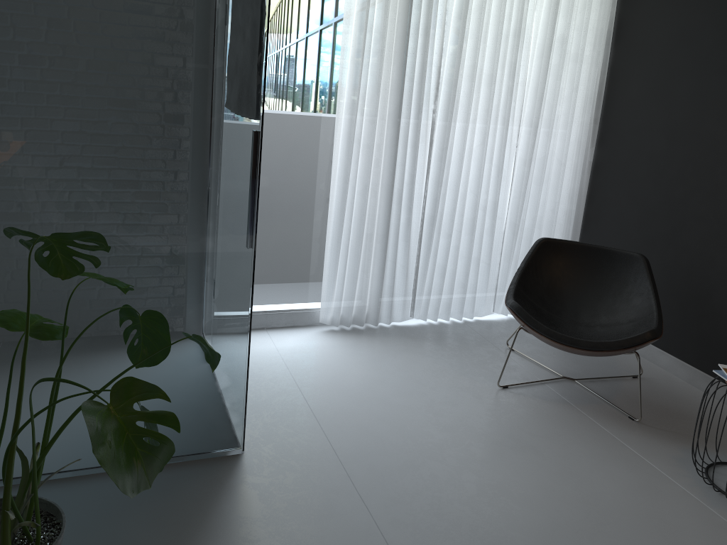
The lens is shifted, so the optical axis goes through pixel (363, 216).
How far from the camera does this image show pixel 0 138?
1.93m

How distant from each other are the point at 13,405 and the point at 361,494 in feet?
4.10

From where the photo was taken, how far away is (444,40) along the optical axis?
3.62m

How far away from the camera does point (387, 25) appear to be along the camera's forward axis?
3.51 meters

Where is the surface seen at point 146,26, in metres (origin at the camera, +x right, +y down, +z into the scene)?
(-0.69, -0.61, 2.01)

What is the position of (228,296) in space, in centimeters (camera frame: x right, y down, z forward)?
(-50, 29, 232)

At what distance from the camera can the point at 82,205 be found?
206 cm

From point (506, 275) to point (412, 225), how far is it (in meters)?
0.79

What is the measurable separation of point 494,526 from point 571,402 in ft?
3.70

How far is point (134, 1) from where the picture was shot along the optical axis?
1978 mm

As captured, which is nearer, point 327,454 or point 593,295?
point 327,454

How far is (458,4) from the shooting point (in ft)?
11.8

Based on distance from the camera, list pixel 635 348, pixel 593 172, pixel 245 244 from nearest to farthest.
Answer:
1. pixel 245 244
2. pixel 635 348
3. pixel 593 172

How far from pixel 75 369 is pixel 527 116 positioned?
296 centimetres

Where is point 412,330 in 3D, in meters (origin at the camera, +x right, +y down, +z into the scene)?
(0.31, 0.71, 3.89)

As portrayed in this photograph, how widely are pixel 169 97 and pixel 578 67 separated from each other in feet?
9.18

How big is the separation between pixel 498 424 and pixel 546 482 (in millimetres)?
425

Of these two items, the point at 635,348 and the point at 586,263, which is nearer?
the point at 635,348

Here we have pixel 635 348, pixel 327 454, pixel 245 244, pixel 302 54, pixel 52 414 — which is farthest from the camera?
pixel 302 54

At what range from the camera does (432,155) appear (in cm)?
381

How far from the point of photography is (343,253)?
371 centimetres

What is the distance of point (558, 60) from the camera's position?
3.92 meters
